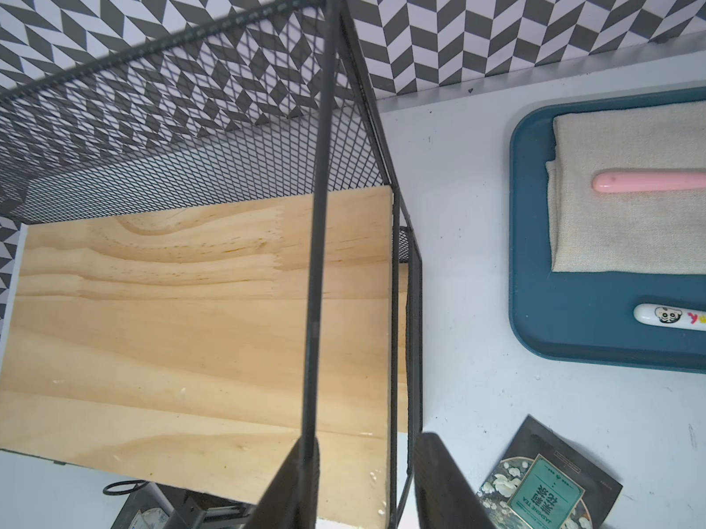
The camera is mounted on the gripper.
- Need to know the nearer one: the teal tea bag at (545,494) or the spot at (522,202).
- The teal tea bag at (545,494)
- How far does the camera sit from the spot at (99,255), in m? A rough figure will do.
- 0.20 meters
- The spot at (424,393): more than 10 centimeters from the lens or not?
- Yes
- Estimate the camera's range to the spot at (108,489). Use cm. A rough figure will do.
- 35 centimeters
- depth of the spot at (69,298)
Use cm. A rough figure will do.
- 20 centimeters
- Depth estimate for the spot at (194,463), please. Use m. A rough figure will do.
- 0.16 meters
